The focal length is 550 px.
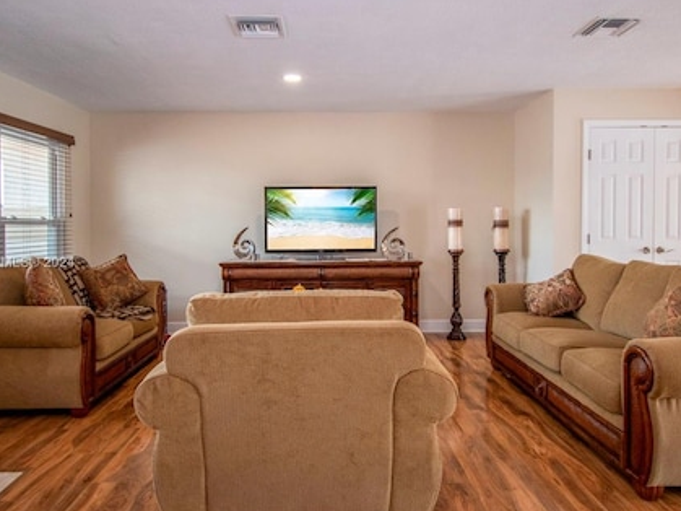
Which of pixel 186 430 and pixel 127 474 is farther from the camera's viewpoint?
pixel 127 474

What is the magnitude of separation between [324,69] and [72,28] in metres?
1.70

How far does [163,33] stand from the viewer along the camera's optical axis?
11.7 ft

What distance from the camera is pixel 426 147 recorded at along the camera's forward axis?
592cm

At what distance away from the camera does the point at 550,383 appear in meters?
3.17

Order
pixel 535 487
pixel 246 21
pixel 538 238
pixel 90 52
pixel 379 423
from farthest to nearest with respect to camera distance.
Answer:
pixel 538 238 > pixel 90 52 > pixel 246 21 > pixel 535 487 > pixel 379 423

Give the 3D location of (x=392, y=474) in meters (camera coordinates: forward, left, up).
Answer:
(1.95, -0.19, -0.79)

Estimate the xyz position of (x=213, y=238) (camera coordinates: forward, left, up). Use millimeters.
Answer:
(6036, 1340, 180)

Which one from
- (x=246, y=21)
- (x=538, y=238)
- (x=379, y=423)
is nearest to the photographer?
(x=379, y=423)

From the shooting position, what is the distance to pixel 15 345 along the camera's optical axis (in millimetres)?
3448

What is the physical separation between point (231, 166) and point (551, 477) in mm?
4563

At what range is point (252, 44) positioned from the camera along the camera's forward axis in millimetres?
3761

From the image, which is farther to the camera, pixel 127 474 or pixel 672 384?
pixel 127 474

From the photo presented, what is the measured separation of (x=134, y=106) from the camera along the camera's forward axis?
225 inches

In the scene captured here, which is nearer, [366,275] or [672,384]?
[672,384]

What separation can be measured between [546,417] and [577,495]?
100 centimetres

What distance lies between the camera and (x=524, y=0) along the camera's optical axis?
2959mm

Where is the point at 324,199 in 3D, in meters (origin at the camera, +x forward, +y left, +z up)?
(5.81, 0.16, 0.59)

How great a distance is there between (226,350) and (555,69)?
3.63m

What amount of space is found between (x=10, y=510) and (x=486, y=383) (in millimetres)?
2939

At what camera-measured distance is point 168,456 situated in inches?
76.7

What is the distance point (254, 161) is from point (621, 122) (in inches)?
144

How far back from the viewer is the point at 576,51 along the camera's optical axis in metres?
3.79
